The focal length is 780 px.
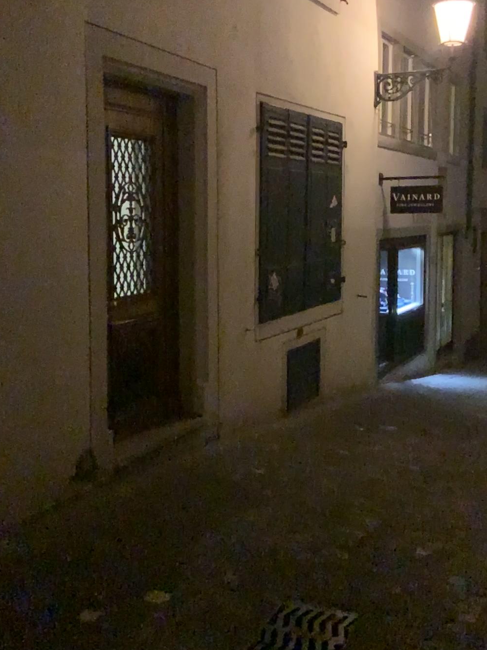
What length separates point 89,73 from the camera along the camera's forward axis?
4693 mm

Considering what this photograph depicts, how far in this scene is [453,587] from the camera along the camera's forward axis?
3.69 meters

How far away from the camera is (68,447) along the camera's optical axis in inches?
191

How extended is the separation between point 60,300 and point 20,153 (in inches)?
35.5

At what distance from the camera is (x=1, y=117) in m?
4.02

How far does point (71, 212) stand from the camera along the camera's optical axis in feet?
15.3

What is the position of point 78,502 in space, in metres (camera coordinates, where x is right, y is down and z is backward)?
(-0.97, 1.04, -4.72)

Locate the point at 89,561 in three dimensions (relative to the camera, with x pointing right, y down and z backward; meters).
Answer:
(-0.77, 1.18, -4.03)

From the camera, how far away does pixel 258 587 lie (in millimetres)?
3782

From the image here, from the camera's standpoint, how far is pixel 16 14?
4.05 metres

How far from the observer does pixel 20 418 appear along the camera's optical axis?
4386 millimetres

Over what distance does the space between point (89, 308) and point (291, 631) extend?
7.80 ft

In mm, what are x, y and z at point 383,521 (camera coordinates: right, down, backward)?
(818, 1142, -4584)

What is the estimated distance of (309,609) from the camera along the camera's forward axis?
11.7ft
